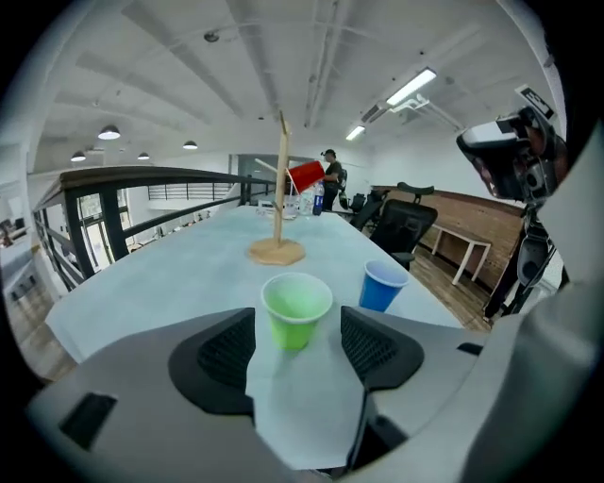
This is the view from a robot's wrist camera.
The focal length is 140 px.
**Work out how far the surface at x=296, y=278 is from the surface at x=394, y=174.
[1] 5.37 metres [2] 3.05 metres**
1

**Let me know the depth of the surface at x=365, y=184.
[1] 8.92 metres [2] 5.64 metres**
2

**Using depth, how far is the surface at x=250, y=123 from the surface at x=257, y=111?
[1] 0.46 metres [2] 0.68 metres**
2

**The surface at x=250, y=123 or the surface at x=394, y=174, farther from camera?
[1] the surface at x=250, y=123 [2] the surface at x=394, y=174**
1

